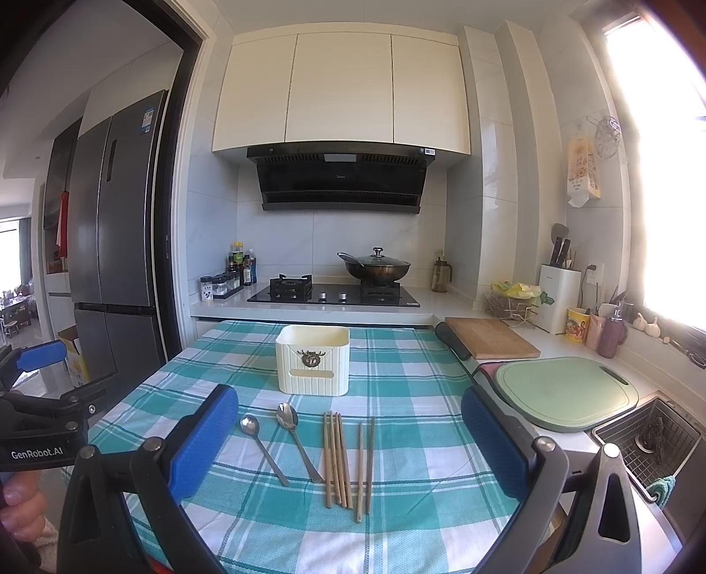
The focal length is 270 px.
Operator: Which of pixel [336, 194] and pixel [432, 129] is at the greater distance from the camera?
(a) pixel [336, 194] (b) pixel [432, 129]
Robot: a
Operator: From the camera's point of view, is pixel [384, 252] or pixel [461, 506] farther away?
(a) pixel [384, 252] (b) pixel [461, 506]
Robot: a
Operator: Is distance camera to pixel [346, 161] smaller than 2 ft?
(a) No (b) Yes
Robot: a
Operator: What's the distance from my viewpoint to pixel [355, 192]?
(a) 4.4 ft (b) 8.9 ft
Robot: a
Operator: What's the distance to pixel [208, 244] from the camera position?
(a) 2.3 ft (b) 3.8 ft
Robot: b
